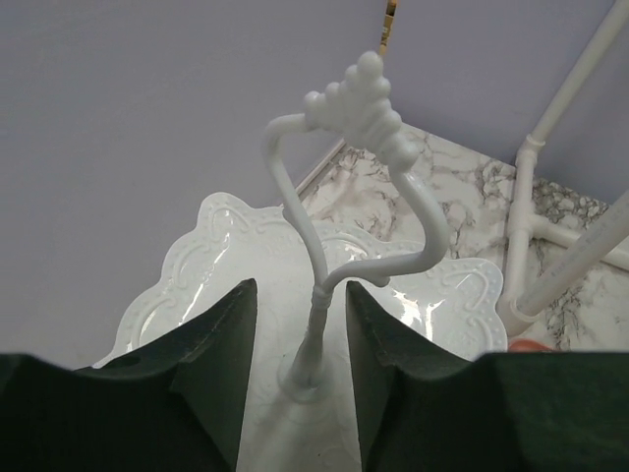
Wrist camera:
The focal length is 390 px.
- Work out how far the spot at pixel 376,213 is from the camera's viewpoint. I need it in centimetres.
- About 57.2 centimetres.
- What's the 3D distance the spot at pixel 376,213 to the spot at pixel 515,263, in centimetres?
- ~19.8 centimetres
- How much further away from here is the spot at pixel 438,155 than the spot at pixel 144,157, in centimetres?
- 37.4 centimetres, approximately.
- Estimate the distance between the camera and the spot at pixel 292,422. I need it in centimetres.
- Roughly 14.5 centimetres.
